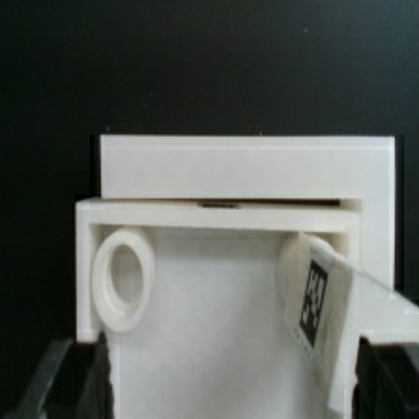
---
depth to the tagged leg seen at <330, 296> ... 12.5cm
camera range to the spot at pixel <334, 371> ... 11.3cm
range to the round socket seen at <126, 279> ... 19.8cm
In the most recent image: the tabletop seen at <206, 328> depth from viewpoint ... 20.2cm
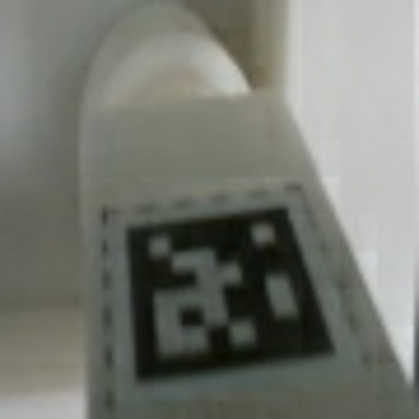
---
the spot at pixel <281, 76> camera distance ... 13.2cm
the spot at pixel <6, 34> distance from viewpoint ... 14.5cm
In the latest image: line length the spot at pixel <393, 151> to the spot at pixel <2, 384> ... 7.4cm
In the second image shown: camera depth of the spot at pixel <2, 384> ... 13.2cm
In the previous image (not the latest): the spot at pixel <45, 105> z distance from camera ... 19.6cm
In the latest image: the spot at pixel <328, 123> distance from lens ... 13.1cm
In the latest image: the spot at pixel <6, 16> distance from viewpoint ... 14.4cm
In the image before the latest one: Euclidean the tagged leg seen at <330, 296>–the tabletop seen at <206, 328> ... 9.7cm
